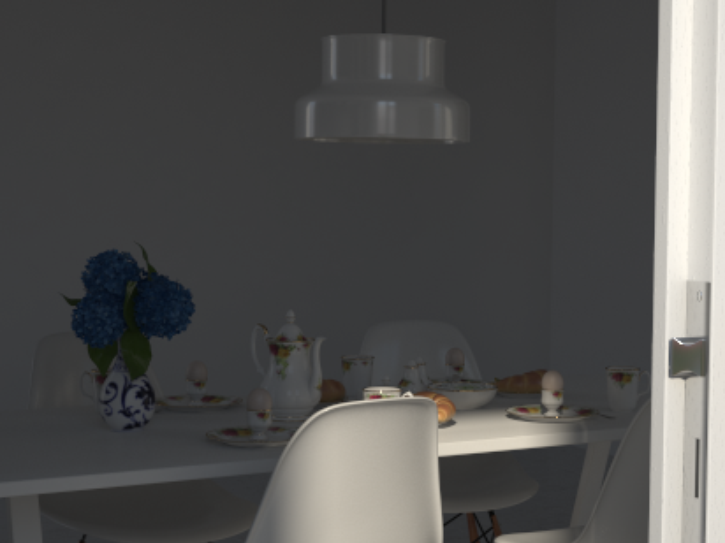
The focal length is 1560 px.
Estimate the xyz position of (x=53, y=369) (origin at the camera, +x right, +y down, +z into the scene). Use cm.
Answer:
(-70, 23, 365)

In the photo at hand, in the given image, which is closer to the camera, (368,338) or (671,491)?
(671,491)

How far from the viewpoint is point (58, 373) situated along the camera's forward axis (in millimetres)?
3660

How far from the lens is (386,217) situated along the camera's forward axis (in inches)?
266

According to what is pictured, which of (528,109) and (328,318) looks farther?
(528,109)

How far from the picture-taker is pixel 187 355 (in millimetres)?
6348

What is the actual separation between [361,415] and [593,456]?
1.43m

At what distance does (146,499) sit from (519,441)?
41.0 inches

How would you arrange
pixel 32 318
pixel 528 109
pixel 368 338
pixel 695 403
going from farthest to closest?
pixel 528 109 > pixel 32 318 > pixel 368 338 > pixel 695 403

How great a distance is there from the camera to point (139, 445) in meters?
2.95

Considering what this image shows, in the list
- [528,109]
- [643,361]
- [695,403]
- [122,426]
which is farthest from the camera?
[528,109]

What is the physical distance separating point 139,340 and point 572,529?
1.02 meters

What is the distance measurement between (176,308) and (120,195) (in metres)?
3.21

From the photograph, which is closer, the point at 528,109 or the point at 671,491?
the point at 671,491

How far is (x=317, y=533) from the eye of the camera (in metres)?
2.59

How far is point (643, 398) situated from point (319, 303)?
309 cm

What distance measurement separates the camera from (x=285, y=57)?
21.3ft

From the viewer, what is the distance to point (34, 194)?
19.8 ft

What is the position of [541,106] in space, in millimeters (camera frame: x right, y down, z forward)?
(818, -758, 7097)

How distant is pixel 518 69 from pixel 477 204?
2.13 feet

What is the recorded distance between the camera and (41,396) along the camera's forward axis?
3.60 metres

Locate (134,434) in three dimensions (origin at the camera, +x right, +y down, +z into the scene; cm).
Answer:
(-44, 32, 307)

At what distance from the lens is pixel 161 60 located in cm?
624
